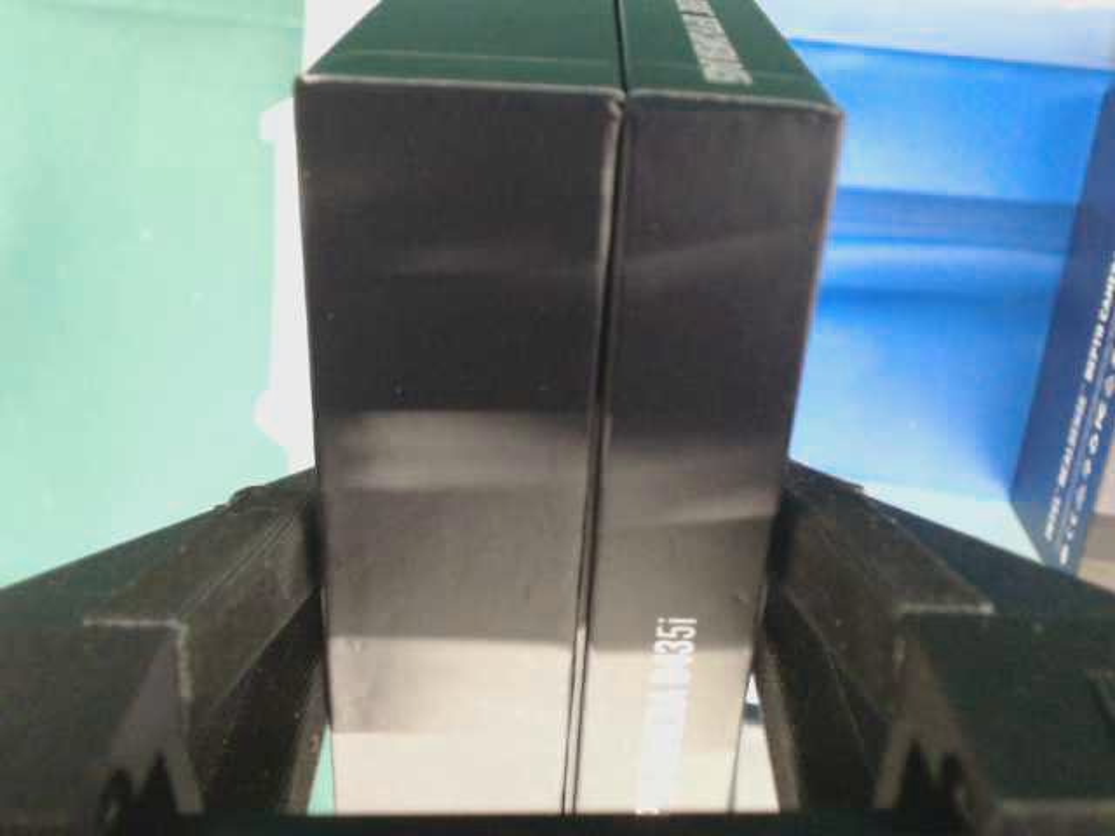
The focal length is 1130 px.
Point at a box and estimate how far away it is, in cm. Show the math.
Position in the image: (558, 436)
Edge pixels: (314, 406), (793, 406)
Span in the image = 793 - 314 = 479 px
Physical span: about 4.6 cm
Distance = focal length * physical span / span in the image = 1130 * 4.6 / 479 = 10.9 cm
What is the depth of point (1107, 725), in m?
0.079
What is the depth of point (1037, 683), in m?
0.082
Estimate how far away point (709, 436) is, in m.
0.111
